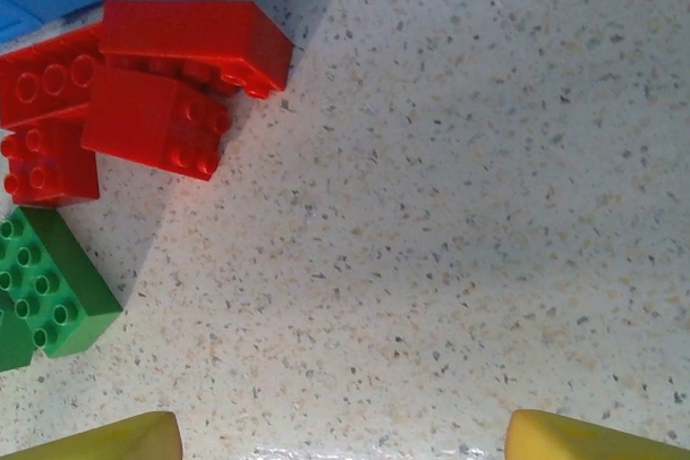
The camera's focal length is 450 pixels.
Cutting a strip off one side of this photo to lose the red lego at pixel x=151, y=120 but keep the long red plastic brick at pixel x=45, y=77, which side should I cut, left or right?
right

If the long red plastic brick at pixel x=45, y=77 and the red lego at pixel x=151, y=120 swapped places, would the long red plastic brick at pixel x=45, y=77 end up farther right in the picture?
yes

